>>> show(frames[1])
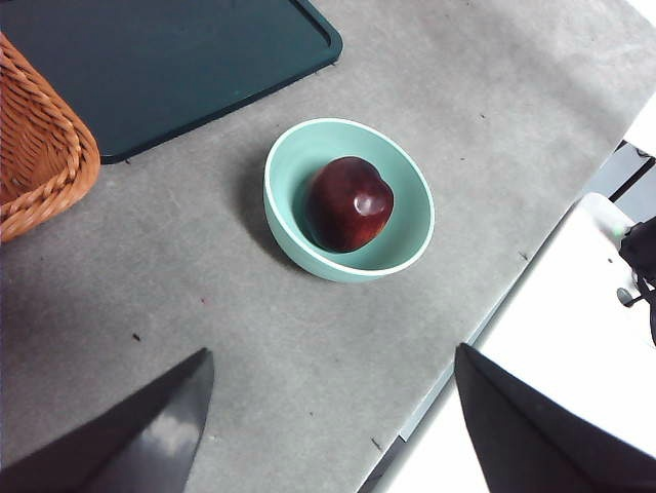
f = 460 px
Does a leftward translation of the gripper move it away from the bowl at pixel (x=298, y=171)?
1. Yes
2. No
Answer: 2.
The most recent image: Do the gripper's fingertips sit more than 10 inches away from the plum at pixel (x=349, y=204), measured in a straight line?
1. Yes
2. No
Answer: 2.
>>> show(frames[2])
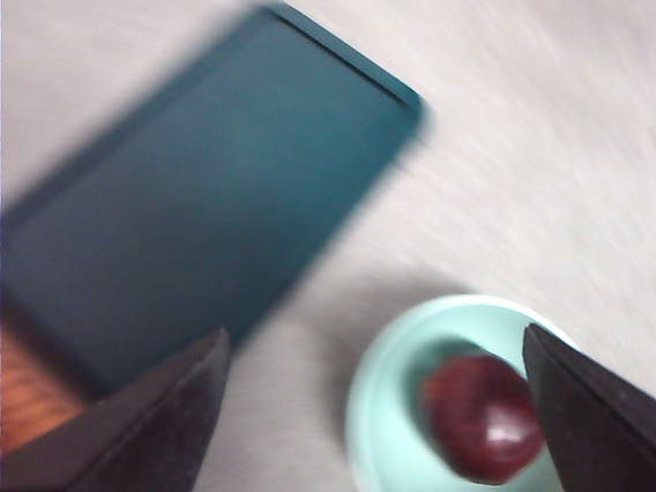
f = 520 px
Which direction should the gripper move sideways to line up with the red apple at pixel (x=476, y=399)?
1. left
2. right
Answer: 2.
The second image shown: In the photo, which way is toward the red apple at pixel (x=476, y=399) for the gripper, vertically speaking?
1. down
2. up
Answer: 1.
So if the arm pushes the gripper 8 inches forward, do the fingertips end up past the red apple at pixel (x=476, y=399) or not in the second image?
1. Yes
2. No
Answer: 1.
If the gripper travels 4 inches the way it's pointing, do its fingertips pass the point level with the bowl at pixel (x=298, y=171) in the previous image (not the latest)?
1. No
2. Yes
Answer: 1.
